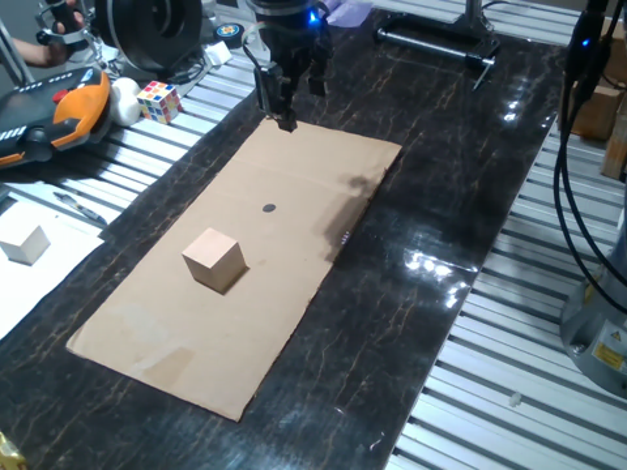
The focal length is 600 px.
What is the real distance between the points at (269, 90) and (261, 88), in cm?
1.2
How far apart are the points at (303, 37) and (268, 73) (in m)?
0.061
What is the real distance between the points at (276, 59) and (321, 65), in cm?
9.2
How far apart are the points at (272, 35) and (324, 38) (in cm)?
10.9
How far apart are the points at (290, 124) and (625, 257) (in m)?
0.447
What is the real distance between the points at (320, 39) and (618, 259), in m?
0.474
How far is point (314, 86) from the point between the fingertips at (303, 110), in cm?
4.4
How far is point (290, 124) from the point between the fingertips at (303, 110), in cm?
4.9
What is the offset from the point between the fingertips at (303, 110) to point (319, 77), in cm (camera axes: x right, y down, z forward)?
2.1, -4.6, 0.3
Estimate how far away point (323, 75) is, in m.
0.831
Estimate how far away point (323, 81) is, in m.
0.839
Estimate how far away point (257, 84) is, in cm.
73.5
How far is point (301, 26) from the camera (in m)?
0.707
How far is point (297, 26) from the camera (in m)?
0.705
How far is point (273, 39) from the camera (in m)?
0.717
